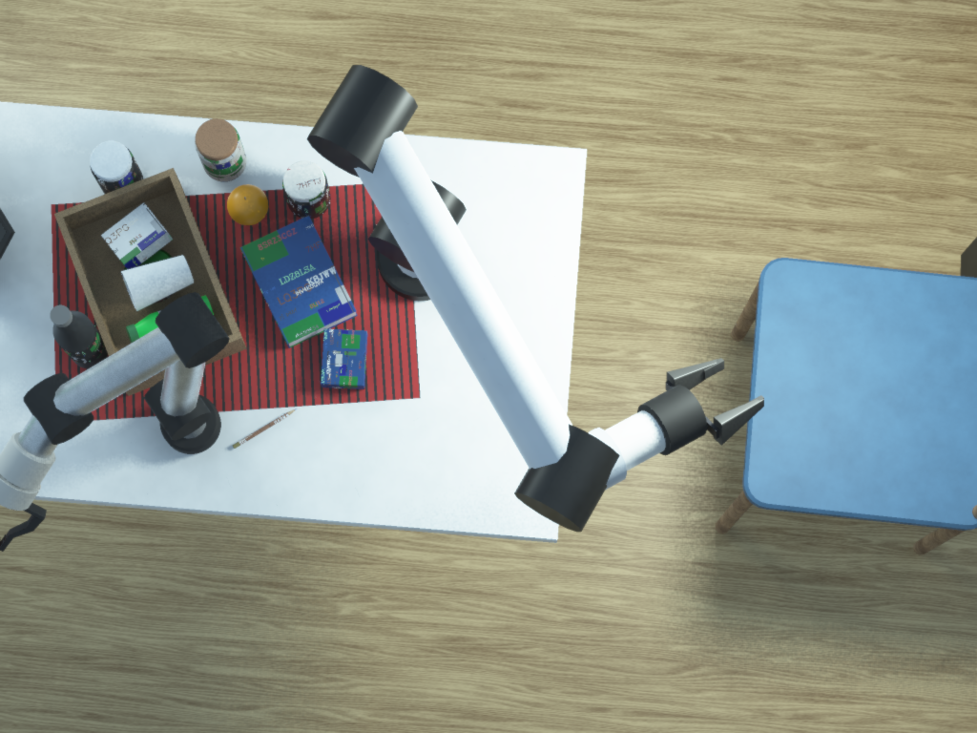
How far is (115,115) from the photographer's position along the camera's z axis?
3240 millimetres

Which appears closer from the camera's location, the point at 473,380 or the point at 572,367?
the point at 473,380

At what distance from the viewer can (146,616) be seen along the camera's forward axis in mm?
3750

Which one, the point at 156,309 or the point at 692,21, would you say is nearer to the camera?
the point at 156,309

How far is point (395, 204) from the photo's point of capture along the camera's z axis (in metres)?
2.641

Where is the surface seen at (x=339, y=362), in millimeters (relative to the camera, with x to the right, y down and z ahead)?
(-235, -7, 3123)

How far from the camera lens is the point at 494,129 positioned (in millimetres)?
3968

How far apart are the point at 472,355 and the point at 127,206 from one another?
0.799 metres

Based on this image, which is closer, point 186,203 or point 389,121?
point 389,121

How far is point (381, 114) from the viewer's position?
2.619 meters

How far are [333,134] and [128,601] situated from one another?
1.454 metres

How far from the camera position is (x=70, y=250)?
311.1 cm

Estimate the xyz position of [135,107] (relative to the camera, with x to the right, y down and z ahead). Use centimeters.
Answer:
(-70.6, -51.9, 397.2)

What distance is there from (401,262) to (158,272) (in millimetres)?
386

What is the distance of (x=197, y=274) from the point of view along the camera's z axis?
317.8 cm

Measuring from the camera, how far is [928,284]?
3.427 metres

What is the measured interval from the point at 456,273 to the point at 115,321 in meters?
0.752
